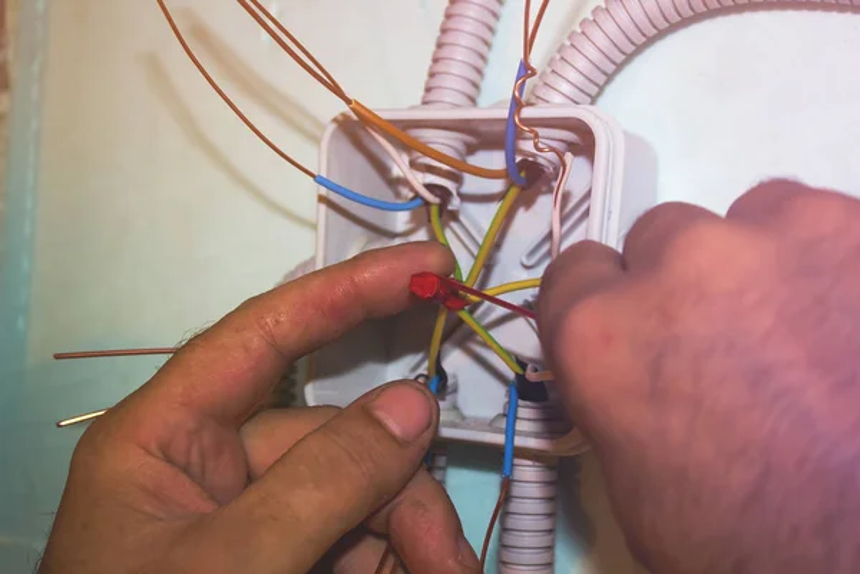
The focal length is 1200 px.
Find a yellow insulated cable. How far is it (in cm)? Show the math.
Location: (492, 234)
Edges: (469, 286), (516, 185)
Size in pixels = √((516 − 469)² + (286 − 185)²) = 111 px
Physical size ≈ 3.4 cm
Depth = focal length × physical size / size in pixels = 1200 × 3.4 / 111 = 36.8 cm
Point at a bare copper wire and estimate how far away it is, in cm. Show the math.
Location: (115, 353)
Edges: (53, 356), (177, 349)
Size in pixels = √((177 − 53)² + (356 − 349)²) = 124 px
Physical size ≈ 4.1 cm
Depth = focal length × physical size / size in pixels = 1200 × 4.1 / 124 = 39.7 cm
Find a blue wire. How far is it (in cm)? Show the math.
Location: (512, 134)
Edges: (512, 181), (521, 60)
Size in pixels = √((521 − 512)² + (181 − 60)²) = 121 px
Physical size ≈ 3.7 cm
Depth = focal length × physical size / size in pixels = 1200 × 3.7 / 121 = 36.7 cm
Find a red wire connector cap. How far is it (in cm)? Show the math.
Location: (436, 292)
Edges: (412, 279), (466, 306)
Size in pixels = √((466 − 412)² + (306 − 279)²) = 60 px
Physical size ≈ 1.8 cm
Depth = focal length × physical size / size in pixels = 1200 × 1.8 / 60 = 36.0 cm
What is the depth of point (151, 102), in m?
0.47
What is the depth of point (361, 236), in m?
0.40
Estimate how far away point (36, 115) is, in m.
0.48
